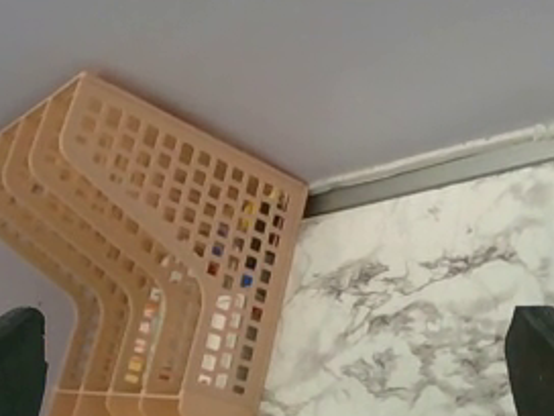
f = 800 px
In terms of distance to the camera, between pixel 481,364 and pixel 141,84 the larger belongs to pixel 141,84.
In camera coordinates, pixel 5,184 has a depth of 0.842 meters.
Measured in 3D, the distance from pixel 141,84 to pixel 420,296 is 0.326 meters.
